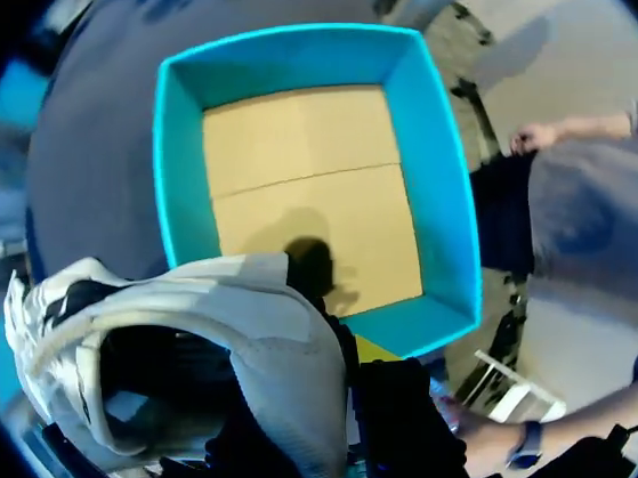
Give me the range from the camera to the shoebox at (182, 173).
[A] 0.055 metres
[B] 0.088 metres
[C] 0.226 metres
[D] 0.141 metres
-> C
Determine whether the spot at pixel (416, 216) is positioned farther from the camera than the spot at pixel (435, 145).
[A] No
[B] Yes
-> B
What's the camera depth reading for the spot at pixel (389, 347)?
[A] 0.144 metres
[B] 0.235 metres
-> B
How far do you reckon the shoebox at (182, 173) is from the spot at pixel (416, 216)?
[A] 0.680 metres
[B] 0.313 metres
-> B
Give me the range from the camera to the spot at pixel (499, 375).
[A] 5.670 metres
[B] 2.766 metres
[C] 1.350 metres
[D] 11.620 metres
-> C
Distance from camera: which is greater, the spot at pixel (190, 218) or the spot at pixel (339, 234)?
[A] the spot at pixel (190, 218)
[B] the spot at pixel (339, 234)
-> B
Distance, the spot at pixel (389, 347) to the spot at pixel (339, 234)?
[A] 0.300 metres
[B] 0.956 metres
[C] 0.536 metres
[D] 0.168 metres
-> D
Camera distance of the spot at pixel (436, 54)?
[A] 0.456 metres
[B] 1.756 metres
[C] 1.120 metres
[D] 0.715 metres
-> C
